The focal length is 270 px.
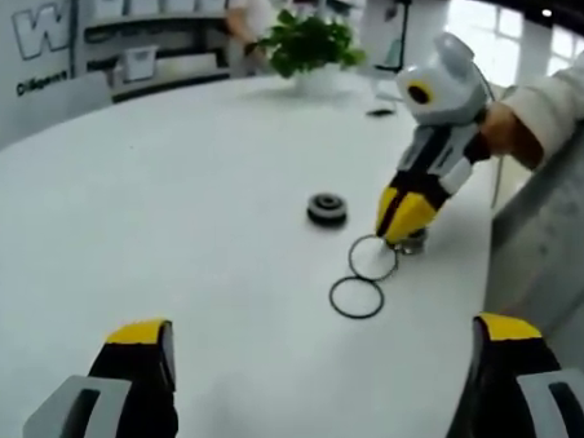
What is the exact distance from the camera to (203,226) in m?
0.278

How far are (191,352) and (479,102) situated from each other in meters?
0.311

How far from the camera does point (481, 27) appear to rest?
3127 mm

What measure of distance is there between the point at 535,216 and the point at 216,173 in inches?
16.96

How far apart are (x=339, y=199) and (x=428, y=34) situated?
546.6 cm

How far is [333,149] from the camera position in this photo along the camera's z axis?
1.549ft

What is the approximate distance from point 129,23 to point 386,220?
7.904ft

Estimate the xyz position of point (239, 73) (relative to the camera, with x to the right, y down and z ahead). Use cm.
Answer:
(-50.3, -130.6, 221.3)

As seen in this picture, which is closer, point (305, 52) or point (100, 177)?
point (100, 177)

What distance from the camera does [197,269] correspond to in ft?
0.753

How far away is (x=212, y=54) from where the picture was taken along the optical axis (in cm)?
229.0

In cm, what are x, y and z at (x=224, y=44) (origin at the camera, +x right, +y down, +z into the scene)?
(-81.1, -191.5, 256.2)

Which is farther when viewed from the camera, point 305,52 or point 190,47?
point 190,47

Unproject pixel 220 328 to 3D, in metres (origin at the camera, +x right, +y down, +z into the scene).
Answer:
(-0.053, 0.079, 0.183)

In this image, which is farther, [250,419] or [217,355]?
[217,355]

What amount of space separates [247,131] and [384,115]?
406 millimetres

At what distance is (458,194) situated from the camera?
13.85 inches

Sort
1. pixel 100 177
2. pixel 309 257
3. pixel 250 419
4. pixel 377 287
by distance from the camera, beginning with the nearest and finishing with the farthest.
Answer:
pixel 250 419
pixel 377 287
pixel 309 257
pixel 100 177

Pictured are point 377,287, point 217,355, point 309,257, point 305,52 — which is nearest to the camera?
point 217,355

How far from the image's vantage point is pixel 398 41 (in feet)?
5.647

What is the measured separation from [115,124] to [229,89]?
1.655 ft

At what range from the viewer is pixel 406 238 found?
24.3 cm

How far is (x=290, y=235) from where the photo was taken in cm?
27.3
